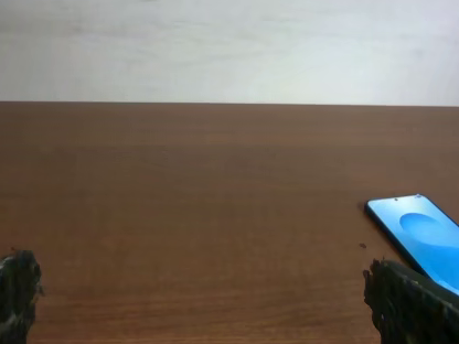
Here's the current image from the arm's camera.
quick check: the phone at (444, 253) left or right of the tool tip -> right
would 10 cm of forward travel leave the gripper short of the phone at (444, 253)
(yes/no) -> yes
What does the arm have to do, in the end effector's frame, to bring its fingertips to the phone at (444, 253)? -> 21.9 cm to the right, 16.0 cm down, 18.5 cm forward
